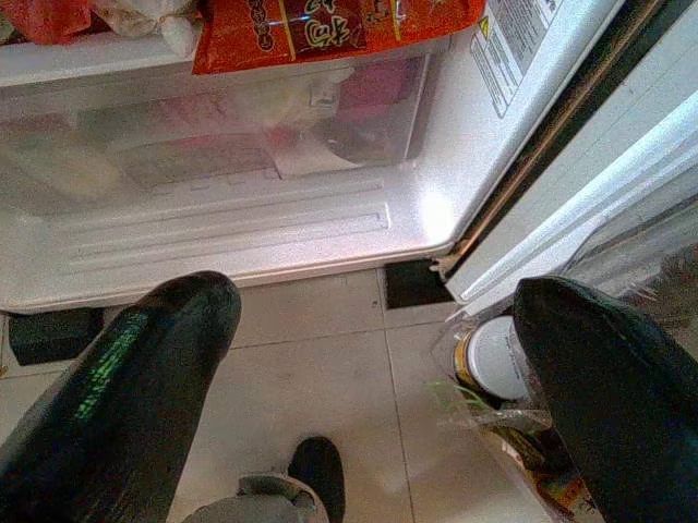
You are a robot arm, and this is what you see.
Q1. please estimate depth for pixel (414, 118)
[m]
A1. 0.532

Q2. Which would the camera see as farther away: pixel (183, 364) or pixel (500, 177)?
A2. pixel (500, 177)

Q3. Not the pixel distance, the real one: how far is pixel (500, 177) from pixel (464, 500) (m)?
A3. 0.444

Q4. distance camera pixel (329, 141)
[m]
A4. 0.557

